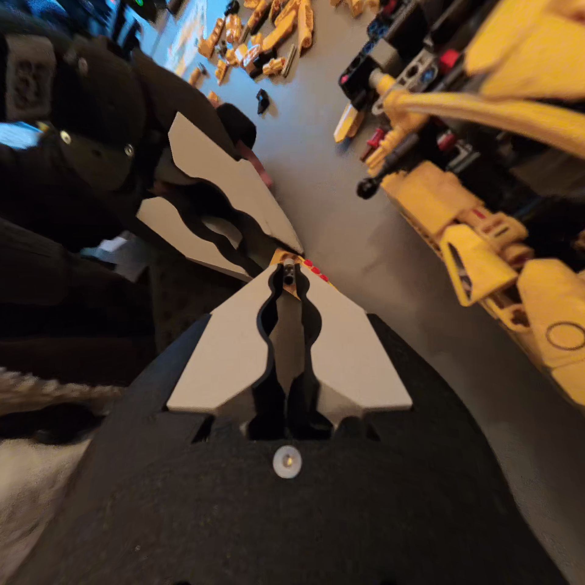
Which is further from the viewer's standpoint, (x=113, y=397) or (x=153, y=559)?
(x=113, y=397)

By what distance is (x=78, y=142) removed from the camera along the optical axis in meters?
0.145

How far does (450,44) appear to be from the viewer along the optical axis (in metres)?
0.097

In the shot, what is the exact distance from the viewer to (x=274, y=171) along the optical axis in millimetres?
197

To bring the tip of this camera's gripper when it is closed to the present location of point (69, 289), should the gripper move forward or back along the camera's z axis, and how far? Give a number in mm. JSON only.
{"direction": "forward", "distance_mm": 62}

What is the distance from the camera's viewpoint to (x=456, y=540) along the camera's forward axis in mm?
40

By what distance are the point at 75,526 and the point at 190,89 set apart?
170 mm

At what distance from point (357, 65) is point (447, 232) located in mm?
121

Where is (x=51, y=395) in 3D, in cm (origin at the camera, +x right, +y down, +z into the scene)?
(-15.8, 6.7, 16.1)

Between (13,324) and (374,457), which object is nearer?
(374,457)

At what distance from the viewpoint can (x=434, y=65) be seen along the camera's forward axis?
10.1 cm

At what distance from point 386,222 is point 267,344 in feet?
0.312

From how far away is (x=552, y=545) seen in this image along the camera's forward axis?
0.079 metres

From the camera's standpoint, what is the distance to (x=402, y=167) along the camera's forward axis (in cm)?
8.6

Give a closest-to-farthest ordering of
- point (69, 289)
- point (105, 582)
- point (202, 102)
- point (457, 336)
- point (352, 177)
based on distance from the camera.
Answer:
point (105, 582) < point (457, 336) < point (202, 102) < point (352, 177) < point (69, 289)

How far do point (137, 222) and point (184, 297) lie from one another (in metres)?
0.072

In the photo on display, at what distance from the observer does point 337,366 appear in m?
0.074

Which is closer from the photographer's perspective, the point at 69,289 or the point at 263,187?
the point at 263,187

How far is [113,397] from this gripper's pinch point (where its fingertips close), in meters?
0.176

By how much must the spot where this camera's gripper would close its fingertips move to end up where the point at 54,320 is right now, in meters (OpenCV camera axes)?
(-0.195, 0.039, 0.049)

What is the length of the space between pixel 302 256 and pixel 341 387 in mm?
109

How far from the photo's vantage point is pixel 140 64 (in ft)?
0.416

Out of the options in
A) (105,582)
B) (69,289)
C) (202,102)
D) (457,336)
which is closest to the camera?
(105,582)

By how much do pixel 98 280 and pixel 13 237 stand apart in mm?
66

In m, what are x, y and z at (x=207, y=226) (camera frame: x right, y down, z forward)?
(-0.065, -0.050, 0.186)

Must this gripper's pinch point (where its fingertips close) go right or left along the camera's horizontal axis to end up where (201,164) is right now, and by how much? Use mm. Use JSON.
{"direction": "left", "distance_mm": 51}

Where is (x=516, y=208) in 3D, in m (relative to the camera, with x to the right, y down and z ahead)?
(0.065, -0.024, 0.071)
